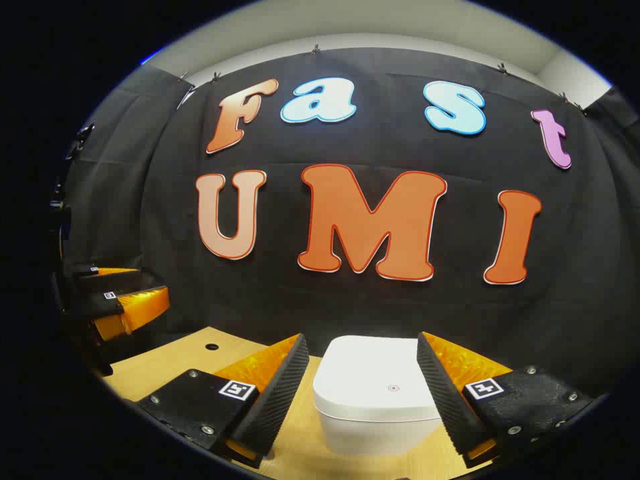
<question>What distance separates the white garbage bin at column 375, row 407 from the camera?</question>
<answer>About 15.0 centimetres</answer>
<question>What distance separates pixel column 463, row 247 from the camera?</question>
<answer>About 43.8 centimetres</answer>
<question>What distance separates pixel column 274, row 202 from the camera?</question>
<answer>About 55.3 centimetres</answer>
<question>What distance separates pixel column 353, row 254 from the camera?</question>
<answer>About 50.3 centimetres</answer>
<question>What distance separates pixel column 461, row 192 from the camera?</question>
<answer>About 42.6 centimetres</answer>
<question>What distance separates pixel column 237, row 222 from the camera?</question>
<answer>About 59.0 centimetres</answer>
<question>Which of the two, pixel column 225, row 111 or pixel column 339, row 127, is further from the camera?</question>
<answer>Pixel column 225, row 111</answer>
